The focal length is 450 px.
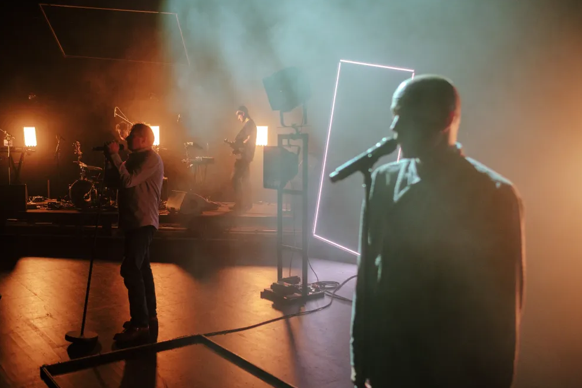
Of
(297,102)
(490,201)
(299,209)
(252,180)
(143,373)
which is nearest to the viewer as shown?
(490,201)

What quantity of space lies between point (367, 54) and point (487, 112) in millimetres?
1849

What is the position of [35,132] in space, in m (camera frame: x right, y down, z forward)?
(-5.80, -1.39, 10.17)

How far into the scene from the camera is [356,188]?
19.8ft

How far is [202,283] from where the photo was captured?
4973mm

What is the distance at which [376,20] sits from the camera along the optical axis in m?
5.32

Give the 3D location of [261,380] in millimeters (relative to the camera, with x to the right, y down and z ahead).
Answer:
(-180, 1145, 2762)

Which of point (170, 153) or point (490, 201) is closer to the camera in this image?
point (490, 201)

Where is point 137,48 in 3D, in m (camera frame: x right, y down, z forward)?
(-3.47, -3.28, 10.12)

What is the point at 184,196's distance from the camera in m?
7.34

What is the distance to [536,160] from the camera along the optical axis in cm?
398

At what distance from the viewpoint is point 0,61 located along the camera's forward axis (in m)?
10.2

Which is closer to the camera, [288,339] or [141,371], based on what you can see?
[141,371]

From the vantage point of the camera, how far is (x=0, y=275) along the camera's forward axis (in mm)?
5193

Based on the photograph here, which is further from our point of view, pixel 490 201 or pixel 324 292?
pixel 324 292

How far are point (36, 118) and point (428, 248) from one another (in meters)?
11.4

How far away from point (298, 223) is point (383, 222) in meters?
6.21

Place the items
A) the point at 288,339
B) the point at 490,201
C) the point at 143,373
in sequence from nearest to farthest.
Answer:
the point at 490,201 < the point at 143,373 < the point at 288,339

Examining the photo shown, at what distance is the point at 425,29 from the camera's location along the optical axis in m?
4.66

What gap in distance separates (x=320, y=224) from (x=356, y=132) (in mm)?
1516

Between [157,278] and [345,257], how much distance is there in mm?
2610

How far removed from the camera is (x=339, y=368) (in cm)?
292

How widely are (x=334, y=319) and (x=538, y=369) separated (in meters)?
1.58
